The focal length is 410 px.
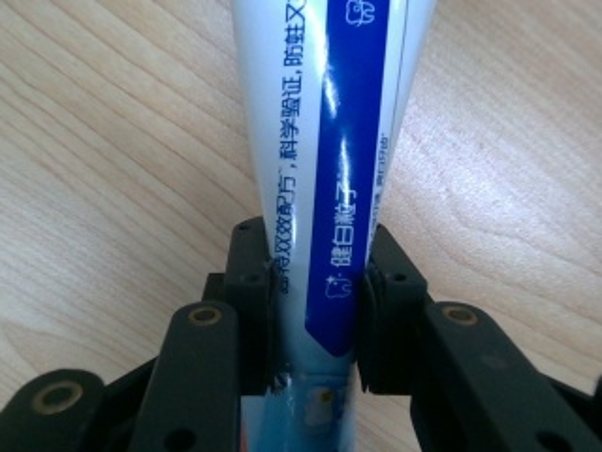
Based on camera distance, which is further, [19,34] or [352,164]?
[19,34]

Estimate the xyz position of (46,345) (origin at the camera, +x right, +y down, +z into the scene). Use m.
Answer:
(-0.090, 0.042, 0.138)

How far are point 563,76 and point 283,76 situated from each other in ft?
0.335

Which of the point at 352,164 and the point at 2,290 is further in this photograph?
the point at 2,290

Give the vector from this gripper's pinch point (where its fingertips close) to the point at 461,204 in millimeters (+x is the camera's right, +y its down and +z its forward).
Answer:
(50, -13, 20)

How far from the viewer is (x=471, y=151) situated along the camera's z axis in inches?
5.16

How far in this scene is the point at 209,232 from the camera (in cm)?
13.4

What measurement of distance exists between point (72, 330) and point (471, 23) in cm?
16.4

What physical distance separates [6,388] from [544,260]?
0.189m

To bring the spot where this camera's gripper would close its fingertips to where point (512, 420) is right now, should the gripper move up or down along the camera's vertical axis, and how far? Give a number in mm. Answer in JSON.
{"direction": "down", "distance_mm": 17}

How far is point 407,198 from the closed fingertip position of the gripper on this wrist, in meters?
0.042

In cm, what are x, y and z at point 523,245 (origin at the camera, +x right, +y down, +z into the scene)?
(7.0, 0.6, 13.4)

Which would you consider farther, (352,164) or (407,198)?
(407,198)

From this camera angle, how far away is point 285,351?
83 mm

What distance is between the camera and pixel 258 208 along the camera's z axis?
5.26 inches

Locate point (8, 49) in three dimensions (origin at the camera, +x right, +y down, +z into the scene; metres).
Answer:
(-0.097, -0.059, 0.128)

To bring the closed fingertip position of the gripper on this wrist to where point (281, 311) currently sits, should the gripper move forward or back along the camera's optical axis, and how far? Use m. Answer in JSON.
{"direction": "back", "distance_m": 0.031}

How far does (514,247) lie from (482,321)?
72 millimetres

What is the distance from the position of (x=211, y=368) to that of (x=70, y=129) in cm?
11.1

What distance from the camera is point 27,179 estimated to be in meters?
0.132

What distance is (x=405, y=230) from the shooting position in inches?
5.27

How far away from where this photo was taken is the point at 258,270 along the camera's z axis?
7.7 cm

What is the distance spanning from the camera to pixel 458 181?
0.433ft

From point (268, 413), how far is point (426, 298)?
0.041 metres

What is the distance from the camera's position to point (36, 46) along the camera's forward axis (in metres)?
0.128
